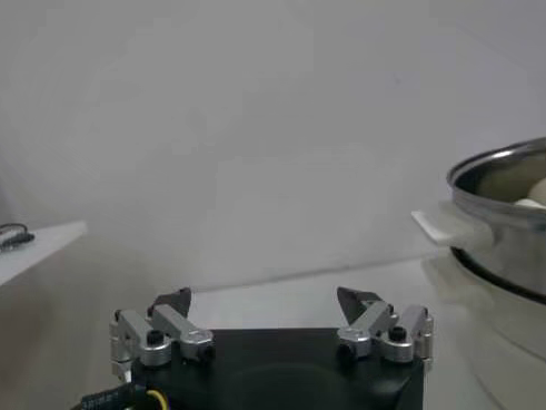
The distance from the camera to point x=408, y=244 comes out to 70 centimeters.
The distance between the lens and point x=463, y=134 is 65 centimeters.
The distance from the camera to point x=241, y=39 is 63 centimeters.
In camera coordinates, point x=508, y=313 has a depth of 31 centimeters.
